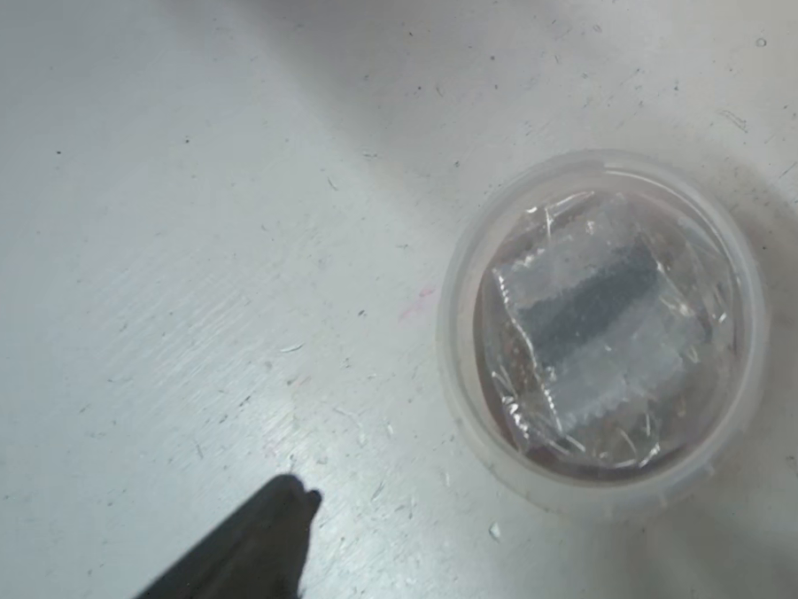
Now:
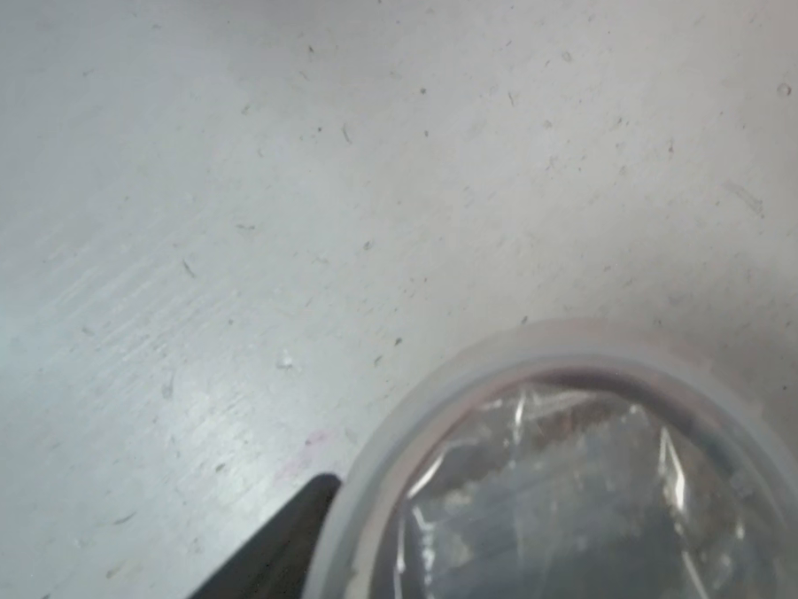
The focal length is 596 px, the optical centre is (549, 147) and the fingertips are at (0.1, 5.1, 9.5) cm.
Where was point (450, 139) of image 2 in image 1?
[514, 89]
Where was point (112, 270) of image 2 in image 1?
[278, 188]
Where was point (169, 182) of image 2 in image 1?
[314, 128]
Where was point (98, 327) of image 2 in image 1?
[272, 225]
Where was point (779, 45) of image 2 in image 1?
[757, 11]
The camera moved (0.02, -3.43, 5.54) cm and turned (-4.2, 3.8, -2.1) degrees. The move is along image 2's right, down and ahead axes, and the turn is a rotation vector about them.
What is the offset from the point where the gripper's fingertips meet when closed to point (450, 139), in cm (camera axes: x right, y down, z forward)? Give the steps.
Match in image 1: (514, 89)
Lens distortion: small
Corrected for the turn = (514, 89) rotated by (4.2, -3.8, 2.1) degrees = (477, 42)
Disparity in y = 42 − 139 = -97 px
Pixels from centre = 42 − 147 = -105 px
Depth = (focal length × move down − pixels from centre × move ahead) / disparity = (596 × (-3.43) − (-105) × 5.54) / (-97) = (-2044.28 − (-581.7)) / (-97) = -1462.58 / (-97) = 15.1 cm
Right of the camera = (x − centre x) × depth / focal length = (450 − 549) × 15.1 / 596 = -2.5 cm
Down from the camera = (y − centre y) × depth / focal length = (139 − 147) × 15.1 / 596 = -0.2 cm
From the fingertips = (right, down, depth) − fingertips = (-2.5, -0.2, 15.1) − (0.1, 5.1, 9.5) = (-2.6, -5.3, 5.6) cm
Between the fingers? no
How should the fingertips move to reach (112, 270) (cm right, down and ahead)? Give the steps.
Match in image 1: (278, 188)
Lens distortion: small
Corrected for the turn = (278, 188) rotated by (4.2, -3.8, 2.1) degrees = (229, 134)
Disparity in y = 134 − 270 = -136 px
Pixels from centre = 134 − 147 = -13 px
Depth = (focal length × move down − pixels from centre × move ahead) / disparity = (596 × (-3.43) − (-13) × 5.54) / (-136) = (-2044.28 − (-72.02)) / (-136) = -1972.26 / (-136) = 14.5 cm
Right of the camera ≈ -10.7 cm
Down from the camera ≈ 2.8 cm
From the fingertips = (right, down, depth) − fingertips = (-10.7, 2.8, 14.5) − (0.1, 5.1, 9.5) = (-10.8, -2.3, 5.0) cm
Between the fingers? no
